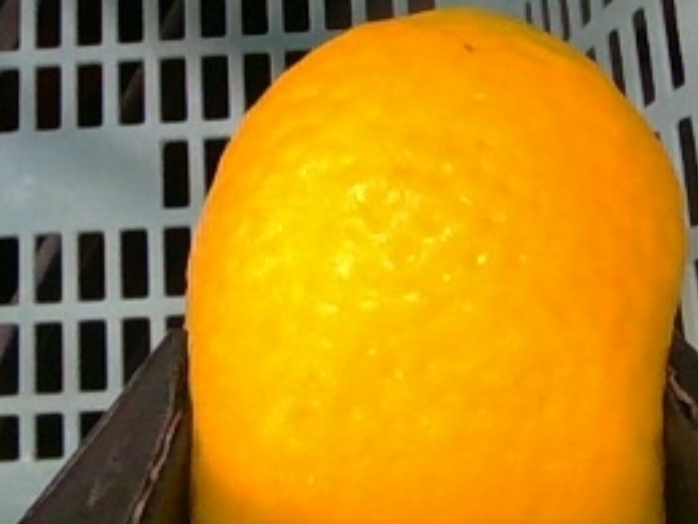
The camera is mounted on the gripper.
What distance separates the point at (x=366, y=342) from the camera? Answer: about 0.08 m
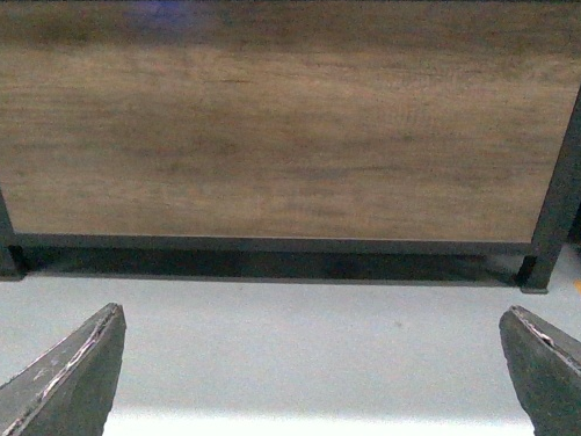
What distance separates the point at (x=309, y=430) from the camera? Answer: about 0.66 m
